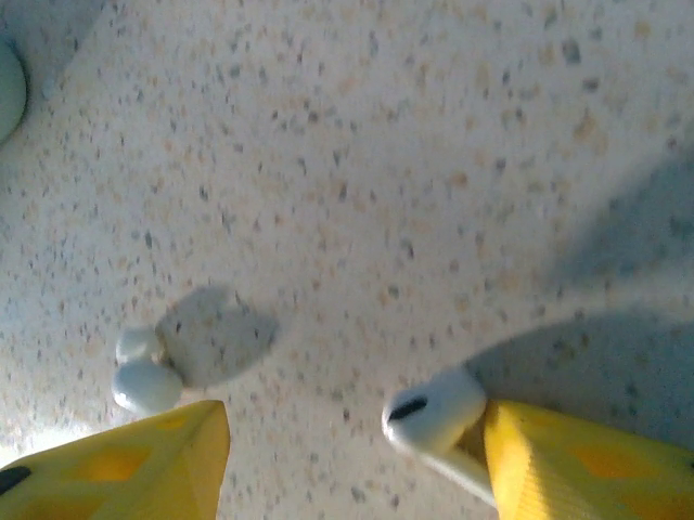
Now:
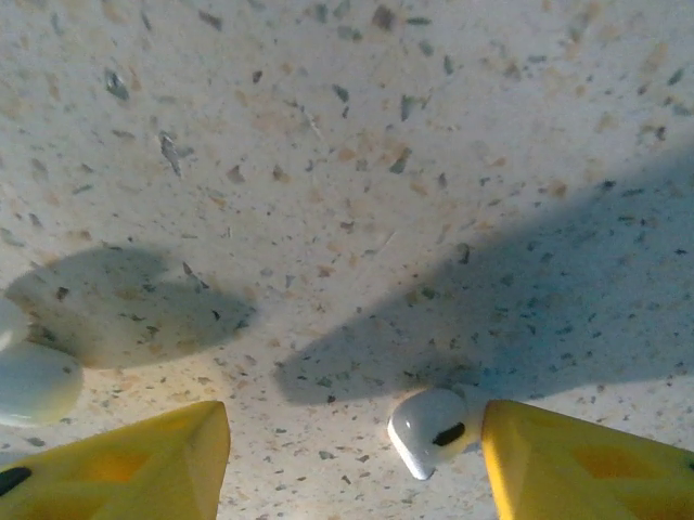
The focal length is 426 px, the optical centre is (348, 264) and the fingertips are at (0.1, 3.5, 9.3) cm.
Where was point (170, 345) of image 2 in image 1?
[232, 364]
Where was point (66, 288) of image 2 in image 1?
[180, 323]
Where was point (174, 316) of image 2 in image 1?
[232, 338]
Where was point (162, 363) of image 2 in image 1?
[228, 381]
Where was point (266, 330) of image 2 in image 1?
[287, 343]
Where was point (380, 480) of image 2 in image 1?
out of view
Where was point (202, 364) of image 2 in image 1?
[251, 381]
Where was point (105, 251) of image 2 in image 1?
[198, 292]
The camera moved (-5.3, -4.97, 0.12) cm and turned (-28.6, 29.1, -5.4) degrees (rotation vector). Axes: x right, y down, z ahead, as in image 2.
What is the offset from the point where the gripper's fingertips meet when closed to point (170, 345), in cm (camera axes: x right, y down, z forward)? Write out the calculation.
Match in image 1: (232, 364)
Lens distortion: small
Corrected for the turn = (232, 364) rotated by (28.6, -29.1, 5.4) degrees = (-80, 109)
Disparity in x = -80 - 170 = -250 px
Pixels from centre = -80 - 348 = -428 px
Depth = (focal length * move right - pixels from centre * move ahead) / disparity = (426 * (-5.3) - (-428) * 0.12) / (-250) = (-2257.8 - (-51.36)) / (-250) = -2206.44 / (-250) = 8.8 cm
Right of the camera = (x - centre x) * depth / focal length = (170 - 348) * 8.8 / 426 = -3.7 cm
Down from the camera = (y - centre y) * depth / focal length = (345 - 264) * 8.8 / 426 = 1.7 cm
From the fingertips = (right, down, depth) - fingertips = (-3.7, 1.7, 8.8) - (0.1, 3.5, 9.3) = (-3.8, -1.8, -0.5) cm
Between the fingers? no
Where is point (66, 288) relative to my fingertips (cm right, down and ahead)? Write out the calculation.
Match in image 1: (180, 323)
Lens distortion: small
Corrected for the turn = (180, 323) rotated by (28.6, -29.1, 5.4) degrees = (-208, 29)
Disparity in x = -208 - 66 = -274 px
Pixels from centre = -208 - 348 = -556 px
Depth = (focal length * move right - pixels from centre * move ahead) / disparity = (426 * (-5.3) - (-556) * 0.12) / (-274) = (-2257.8 - (-66.72)) / (-274) = -2191.08 / (-274) = 8.0 cm
Right of the camera = (x - centre x) * depth / focal length = (66 - 348) * 8.0 / 426 = -5.3 cm
Down from the camera = (y - centre y) * depth / focal length = (288 - 264) * 8.0 / 426 = 0.5 cm
From the fingertips = (right, down, depth) - fingertips = (-5.3, 0.5, 8.0) - (0.1, 3.5, 9.3) = (-5.4, -3.0, -1.3) cm
Between the fingers? no
